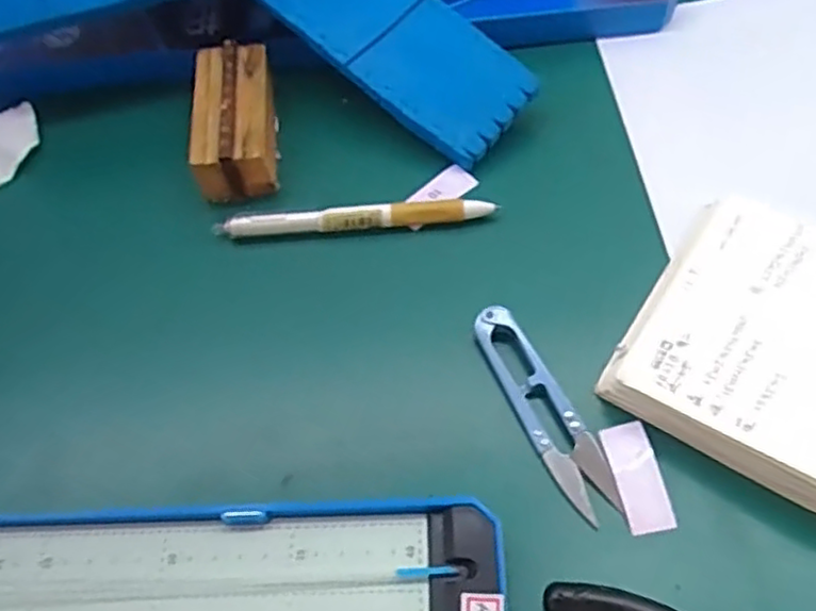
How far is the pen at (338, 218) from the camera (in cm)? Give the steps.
Edge pixels: (214, 228), (498, 207)
True size parallel to the image plane: about 14.5 cm
Apparent size = sqrt((498 - 214)^2 + (228 - 207)^2) = 285 px
Focal length: about 730 px
Distance = focal length * true size / apparent size = 730 * 14.5 / 285 = 37.1 cm
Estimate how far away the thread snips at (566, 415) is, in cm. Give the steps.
Edge pixels: (492, 305), (620, 513)
True size parallel to the image plane: about 10.5 cm
Apparent size = sqrt((620 - 492)^2 + (513 - 305)^2) = 244 px
Distance = focal length * true size / apparent size = 730 * 10.5 / 244 = 31.4 cm
